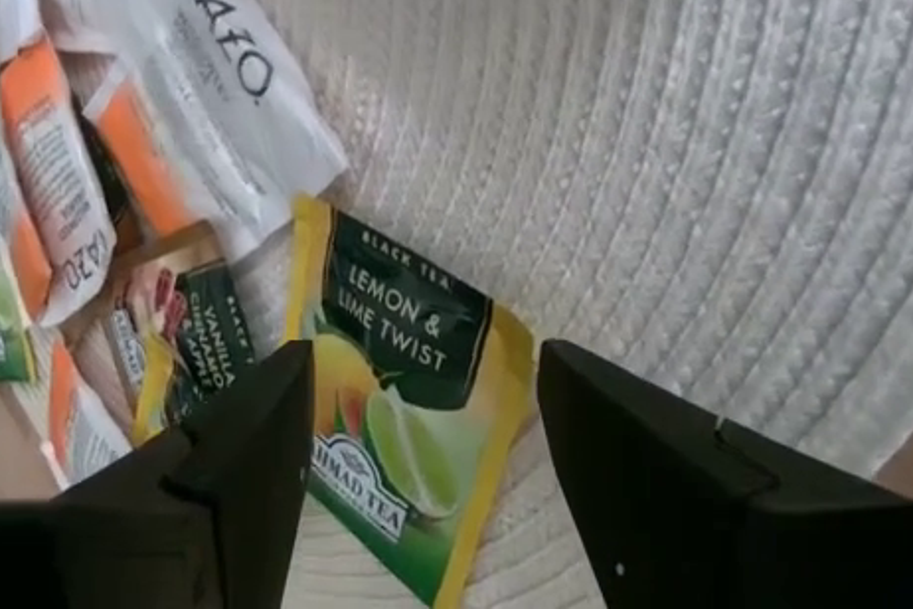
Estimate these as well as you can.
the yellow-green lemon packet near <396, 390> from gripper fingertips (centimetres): 2.7
